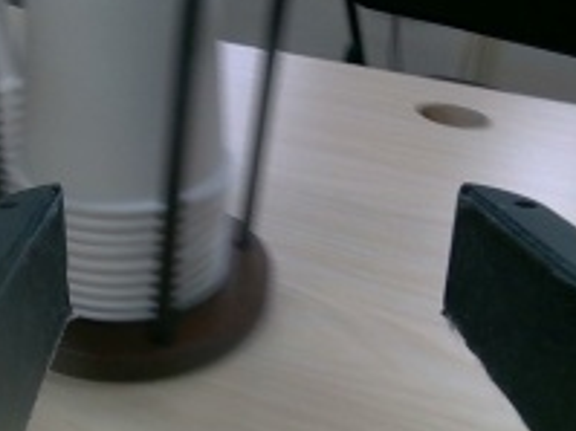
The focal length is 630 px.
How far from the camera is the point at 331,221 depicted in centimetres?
30.5

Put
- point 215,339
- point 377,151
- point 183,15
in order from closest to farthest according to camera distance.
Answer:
point 183,15 → point 215,339 → point 377,151

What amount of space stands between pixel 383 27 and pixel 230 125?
1226mm

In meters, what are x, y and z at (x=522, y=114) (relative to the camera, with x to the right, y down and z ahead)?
(0.169, -0.075, 0.483)

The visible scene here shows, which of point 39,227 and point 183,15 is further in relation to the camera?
point 183,15

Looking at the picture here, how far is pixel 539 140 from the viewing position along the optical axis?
1.434ft

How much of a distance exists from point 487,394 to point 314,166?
17.2cm

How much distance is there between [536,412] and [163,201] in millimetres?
116

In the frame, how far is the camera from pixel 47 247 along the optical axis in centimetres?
9.1

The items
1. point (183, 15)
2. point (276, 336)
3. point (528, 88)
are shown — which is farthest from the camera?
point (528, 88)

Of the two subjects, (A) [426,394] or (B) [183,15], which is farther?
(A) [426,394]

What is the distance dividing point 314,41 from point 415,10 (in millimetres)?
612

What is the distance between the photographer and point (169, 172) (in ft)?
0.57

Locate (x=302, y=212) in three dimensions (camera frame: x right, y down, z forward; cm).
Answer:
(0.6, -0.2, 30.9)

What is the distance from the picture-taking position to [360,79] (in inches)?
20.23

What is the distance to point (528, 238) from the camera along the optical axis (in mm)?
90

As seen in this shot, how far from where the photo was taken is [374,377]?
0.22 metres

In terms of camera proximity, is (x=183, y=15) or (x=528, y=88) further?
(x=528, y=88)

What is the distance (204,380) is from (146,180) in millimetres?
68

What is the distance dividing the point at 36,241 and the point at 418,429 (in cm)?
15.0

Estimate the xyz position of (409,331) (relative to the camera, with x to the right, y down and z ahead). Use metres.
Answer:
(0.043, 0.042, 0.241)

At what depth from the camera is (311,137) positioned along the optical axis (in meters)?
0.40

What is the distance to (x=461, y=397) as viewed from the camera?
215 millimetres
